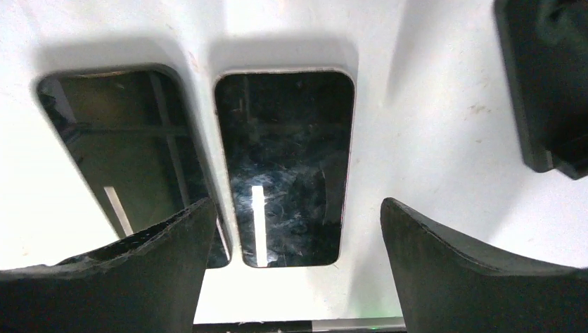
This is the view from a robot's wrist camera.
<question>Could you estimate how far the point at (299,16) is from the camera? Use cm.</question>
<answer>14 centimeters</answer>
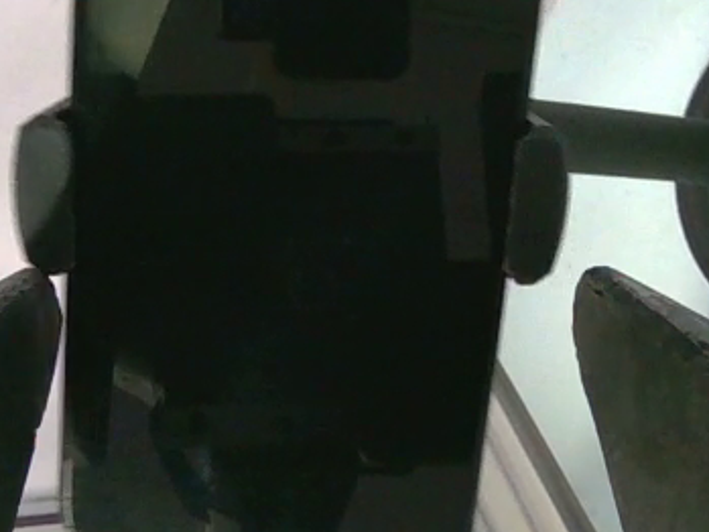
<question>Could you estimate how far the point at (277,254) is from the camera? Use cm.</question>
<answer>14 centimeters</answer>
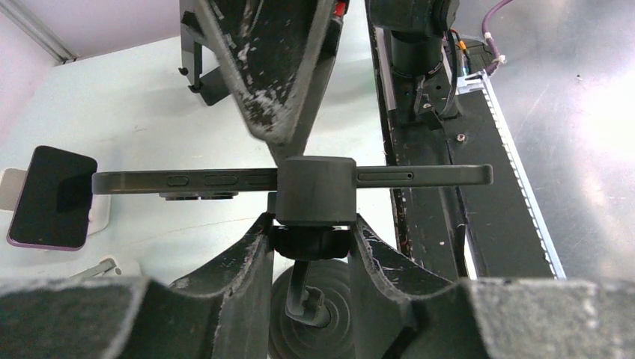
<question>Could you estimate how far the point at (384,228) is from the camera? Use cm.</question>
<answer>35 centimeters</answer>
